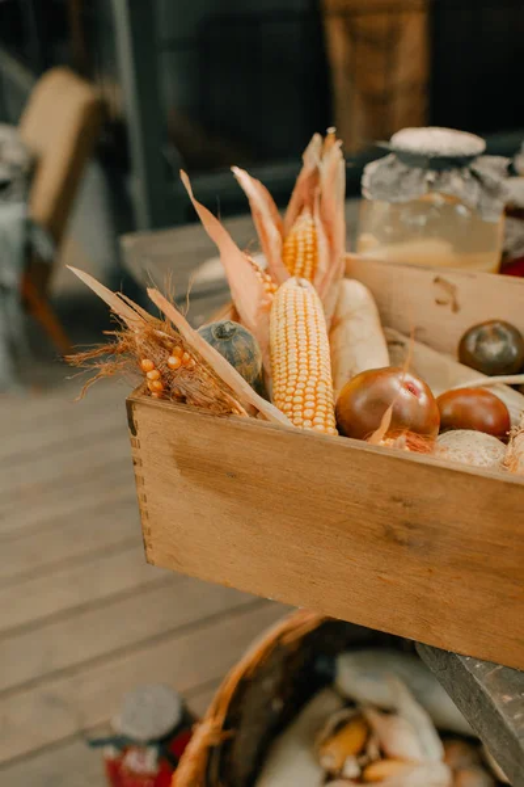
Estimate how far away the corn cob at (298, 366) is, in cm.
74.4
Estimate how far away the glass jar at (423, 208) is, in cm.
101.0
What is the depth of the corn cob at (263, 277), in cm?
87.7
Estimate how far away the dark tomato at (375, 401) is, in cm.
67.7
